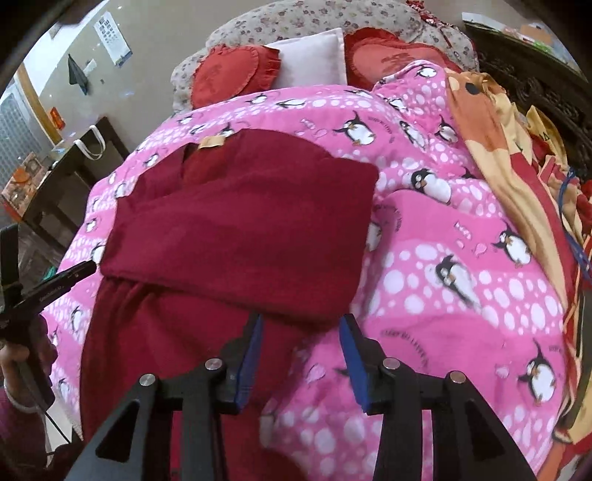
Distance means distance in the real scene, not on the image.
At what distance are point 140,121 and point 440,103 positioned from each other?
1.813 meters

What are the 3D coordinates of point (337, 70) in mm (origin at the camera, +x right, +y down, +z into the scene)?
(132, -635, 544)

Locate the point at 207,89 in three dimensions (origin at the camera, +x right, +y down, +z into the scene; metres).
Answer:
(-0.319, -0.612, 0.586)

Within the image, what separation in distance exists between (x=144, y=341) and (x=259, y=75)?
28.84 inches

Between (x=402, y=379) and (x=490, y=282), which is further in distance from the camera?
(x=490, y=282)

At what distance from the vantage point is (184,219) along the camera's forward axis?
0.725 feet

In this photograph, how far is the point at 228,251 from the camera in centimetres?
19.3

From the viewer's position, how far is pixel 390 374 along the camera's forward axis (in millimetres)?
68

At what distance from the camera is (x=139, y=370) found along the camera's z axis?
178mm

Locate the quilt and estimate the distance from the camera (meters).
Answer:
[463, 296], 0.141 meters

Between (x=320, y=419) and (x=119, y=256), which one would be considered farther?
(x=119, y=256)

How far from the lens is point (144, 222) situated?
0.256 metres

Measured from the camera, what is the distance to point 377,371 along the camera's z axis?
0.073 metres

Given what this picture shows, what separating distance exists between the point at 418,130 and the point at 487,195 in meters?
0.165

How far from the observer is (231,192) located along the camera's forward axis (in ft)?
0.721

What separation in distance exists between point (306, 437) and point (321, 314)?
0.099 m

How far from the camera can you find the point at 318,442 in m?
0.133

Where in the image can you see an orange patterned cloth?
(492, 148)
